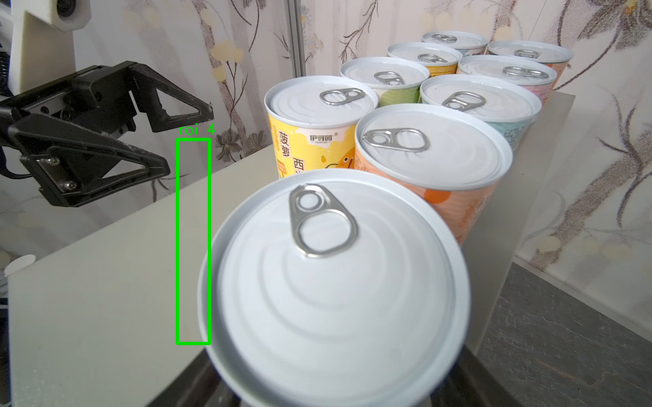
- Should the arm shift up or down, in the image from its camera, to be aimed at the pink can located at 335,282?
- up
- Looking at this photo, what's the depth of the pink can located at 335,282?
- 6.4 cm
